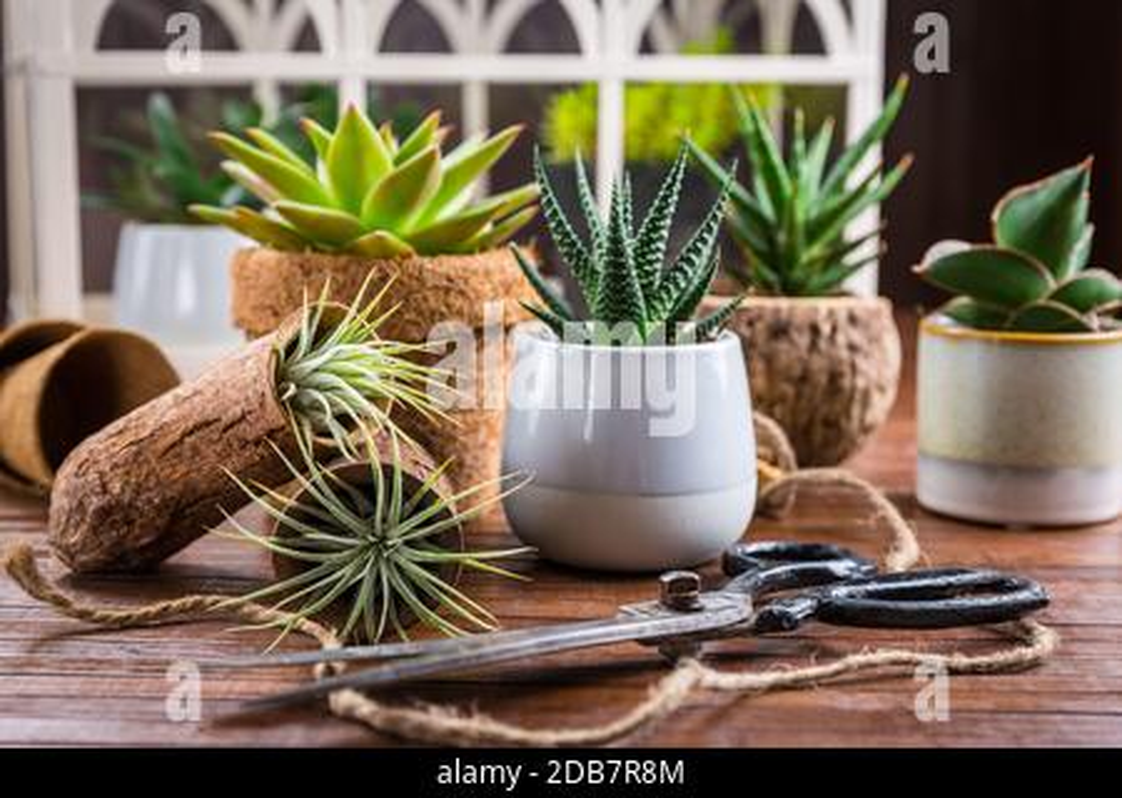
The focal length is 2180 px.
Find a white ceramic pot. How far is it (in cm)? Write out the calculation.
Location: (629, 452)
Edge pixels: (507, 425), (754, 480)
Apparent size = √((754 − 507)² + (480 − 425)²) = 253 px
Physical size ≈ 6.7 cm
Depth = focal length × physical size / apparent size = 2180 × 6.7 / 253 = 57.7 cm
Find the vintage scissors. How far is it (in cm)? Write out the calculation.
Location: (701, 619)
Edge pixels: (208, 664), (1030, 582)
Apparent size = √((1030 − 208)² + (664 − 582)²) = 826 px
Physical size ≈ 20.3 cm
Depth = focal length × physical size / apparent size = 2180 × 20.3 / 826 = 53.6 cm
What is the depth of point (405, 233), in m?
0.622
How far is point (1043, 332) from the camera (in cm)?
64.3
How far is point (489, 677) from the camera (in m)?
0.511
